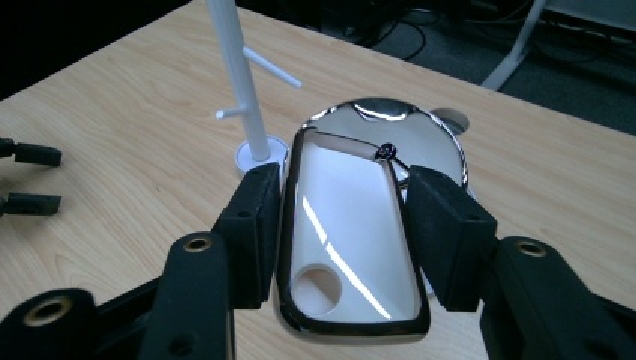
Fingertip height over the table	7.1 in.
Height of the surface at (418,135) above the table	3.8 in.
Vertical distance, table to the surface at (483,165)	0.0 in.
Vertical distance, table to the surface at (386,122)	4.2 in.
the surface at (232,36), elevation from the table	5.9 in.
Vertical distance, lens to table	10.8 in.
